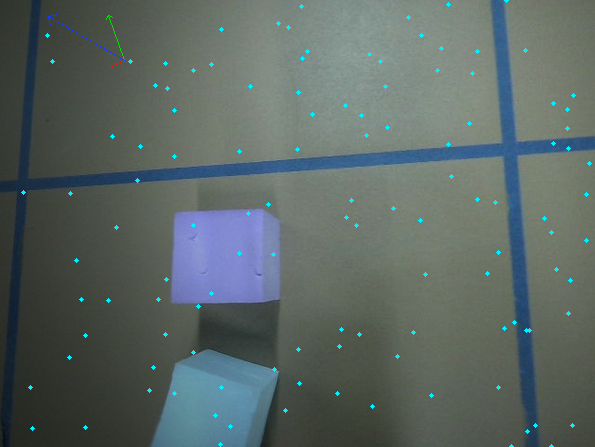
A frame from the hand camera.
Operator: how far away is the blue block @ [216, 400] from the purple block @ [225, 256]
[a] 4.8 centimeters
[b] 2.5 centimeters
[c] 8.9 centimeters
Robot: c
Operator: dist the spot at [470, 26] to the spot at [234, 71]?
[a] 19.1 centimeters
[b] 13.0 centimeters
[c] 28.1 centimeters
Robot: a
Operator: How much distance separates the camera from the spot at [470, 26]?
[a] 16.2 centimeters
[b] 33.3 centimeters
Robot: b
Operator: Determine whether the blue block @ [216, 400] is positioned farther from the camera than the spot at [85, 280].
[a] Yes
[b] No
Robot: b
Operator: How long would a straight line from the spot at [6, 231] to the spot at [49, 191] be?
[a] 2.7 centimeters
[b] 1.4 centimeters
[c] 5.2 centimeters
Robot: c
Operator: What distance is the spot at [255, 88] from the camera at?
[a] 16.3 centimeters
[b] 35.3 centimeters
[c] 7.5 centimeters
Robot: b
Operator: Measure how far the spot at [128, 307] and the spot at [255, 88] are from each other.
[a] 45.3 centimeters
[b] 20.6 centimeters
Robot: b
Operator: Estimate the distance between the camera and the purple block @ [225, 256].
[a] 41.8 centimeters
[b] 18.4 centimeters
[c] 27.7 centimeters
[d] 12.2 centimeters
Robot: c
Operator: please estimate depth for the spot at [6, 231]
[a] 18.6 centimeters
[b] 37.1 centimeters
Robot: b
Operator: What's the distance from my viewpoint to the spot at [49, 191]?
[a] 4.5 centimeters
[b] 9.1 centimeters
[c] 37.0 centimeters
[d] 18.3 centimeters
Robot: c
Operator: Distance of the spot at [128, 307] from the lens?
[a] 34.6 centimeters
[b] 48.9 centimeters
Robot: a
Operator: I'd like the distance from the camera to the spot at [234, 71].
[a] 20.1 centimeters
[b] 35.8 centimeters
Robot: b
